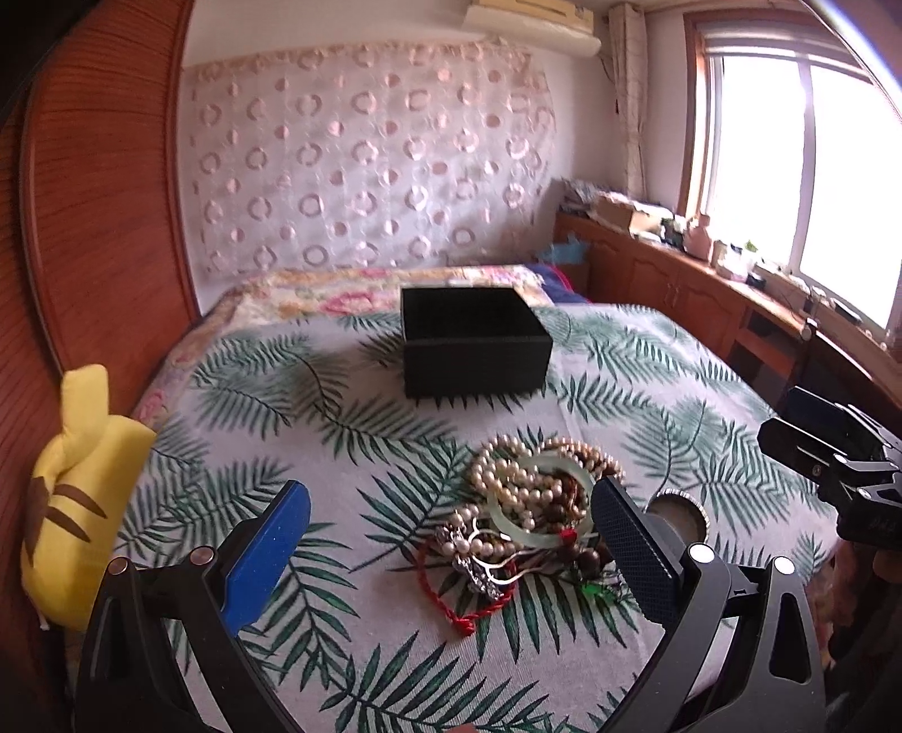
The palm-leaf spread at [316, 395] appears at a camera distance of 11.9 inches.
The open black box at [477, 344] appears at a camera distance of 11.0 inches.
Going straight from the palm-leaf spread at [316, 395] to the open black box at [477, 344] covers 6.0 inches.
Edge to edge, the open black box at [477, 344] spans 4.9 inches.
